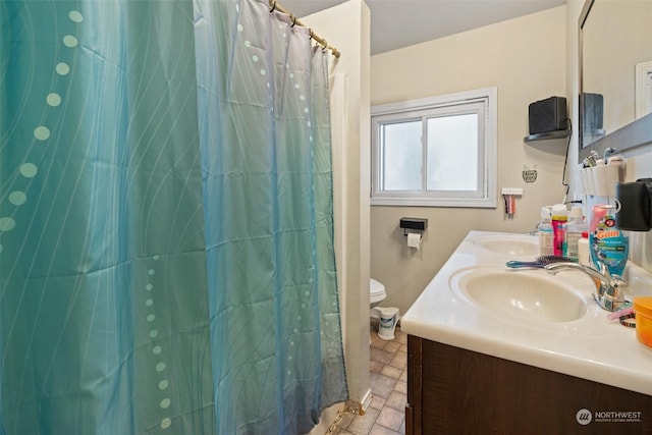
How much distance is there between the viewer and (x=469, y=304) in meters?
0.72

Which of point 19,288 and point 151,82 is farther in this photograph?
point 151,82

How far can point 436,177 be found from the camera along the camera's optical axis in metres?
2.39

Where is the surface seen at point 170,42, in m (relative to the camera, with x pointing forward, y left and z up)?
(0.65, 0.36, 0.41)

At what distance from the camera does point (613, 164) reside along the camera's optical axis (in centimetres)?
85

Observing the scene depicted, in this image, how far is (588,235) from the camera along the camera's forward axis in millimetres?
1028

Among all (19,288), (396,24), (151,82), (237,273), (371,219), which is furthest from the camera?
(371,219)

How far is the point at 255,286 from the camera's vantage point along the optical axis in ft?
3.00

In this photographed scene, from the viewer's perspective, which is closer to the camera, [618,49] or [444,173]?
[618,49]

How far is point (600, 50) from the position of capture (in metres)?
1.08

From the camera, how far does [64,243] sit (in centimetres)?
49

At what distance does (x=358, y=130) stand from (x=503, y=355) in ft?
3.76

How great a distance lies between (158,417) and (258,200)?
2.03 feet

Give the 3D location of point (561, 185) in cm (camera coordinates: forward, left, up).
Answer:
(190, -160, 21)

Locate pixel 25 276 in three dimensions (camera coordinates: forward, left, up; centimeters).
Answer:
(47, 51, -10)

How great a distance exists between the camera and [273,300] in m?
0.96

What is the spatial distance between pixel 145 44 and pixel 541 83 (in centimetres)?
236

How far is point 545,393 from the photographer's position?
0.54 meters

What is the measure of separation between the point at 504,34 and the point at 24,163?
2.69 metres

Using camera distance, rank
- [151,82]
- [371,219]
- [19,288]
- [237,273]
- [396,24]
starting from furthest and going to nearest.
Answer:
[371,219]
[396,24]
[237,273]
[151,82]
[19,288]

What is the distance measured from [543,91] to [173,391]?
2.59 m

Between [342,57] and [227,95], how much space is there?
2.74ft

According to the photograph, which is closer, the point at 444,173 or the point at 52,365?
the point at 52,365
